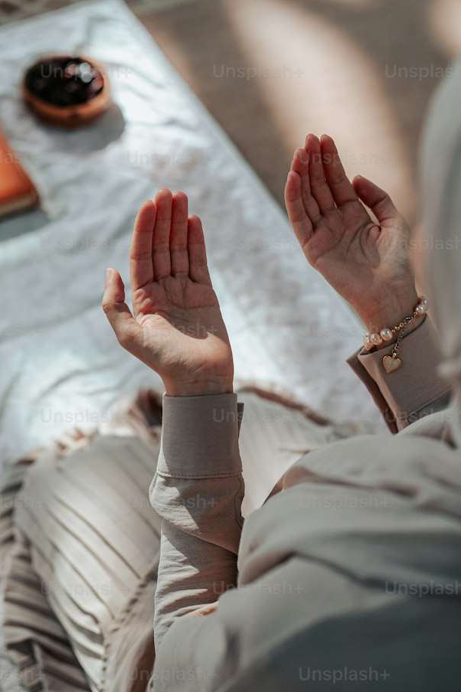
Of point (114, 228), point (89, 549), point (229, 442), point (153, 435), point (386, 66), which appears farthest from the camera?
point (386, 66)

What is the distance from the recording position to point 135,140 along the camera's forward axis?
2312mm

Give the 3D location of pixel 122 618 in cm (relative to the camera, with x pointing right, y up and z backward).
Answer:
(-15, -38, -127)

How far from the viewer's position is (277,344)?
204 centimetres

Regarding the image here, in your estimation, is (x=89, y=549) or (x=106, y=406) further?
(x=106, y=406)

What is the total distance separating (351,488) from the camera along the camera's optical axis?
768mm

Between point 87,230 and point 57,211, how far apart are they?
0.32ft

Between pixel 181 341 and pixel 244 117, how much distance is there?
151 centimetres

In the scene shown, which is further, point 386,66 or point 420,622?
point 386,66

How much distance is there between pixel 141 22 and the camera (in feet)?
8.78

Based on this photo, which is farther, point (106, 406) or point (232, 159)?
point (232, 159)

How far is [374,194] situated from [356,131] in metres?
1.29

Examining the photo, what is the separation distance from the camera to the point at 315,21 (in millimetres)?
2754

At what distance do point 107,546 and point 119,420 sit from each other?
331 mm

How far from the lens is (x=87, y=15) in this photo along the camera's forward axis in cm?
255

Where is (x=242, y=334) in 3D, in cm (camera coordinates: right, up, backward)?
(3, 3, -205)

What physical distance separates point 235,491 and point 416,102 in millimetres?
1833

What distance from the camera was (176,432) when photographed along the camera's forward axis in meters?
1.08

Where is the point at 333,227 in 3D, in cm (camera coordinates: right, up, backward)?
(15, 17, -126)

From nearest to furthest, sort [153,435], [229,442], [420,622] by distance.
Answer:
[420,622]
[229,442]
[153,435]

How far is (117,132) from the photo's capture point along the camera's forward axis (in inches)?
91.3

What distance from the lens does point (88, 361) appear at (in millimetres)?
1961

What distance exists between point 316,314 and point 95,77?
0.85 meters
